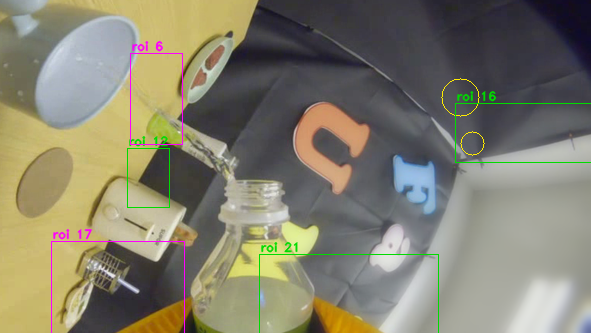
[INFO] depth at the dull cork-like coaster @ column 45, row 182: 0.204 metres
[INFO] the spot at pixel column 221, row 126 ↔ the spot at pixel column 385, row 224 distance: 0.810 metres
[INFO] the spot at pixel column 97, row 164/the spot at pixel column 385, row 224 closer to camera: The spot at pixel column 97, row 164
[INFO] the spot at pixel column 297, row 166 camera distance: 0.834 metres
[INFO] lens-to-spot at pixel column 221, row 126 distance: 0.724 metres
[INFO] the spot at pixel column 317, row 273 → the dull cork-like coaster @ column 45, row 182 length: 0.915 metres
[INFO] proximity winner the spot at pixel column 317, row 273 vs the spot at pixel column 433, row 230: The spot at pixel column 317, row 273
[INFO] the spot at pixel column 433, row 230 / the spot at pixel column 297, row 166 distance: 0.945 metres
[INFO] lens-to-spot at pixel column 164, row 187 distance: 0.641 metres
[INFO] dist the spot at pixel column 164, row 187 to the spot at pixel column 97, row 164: 0.307 metres
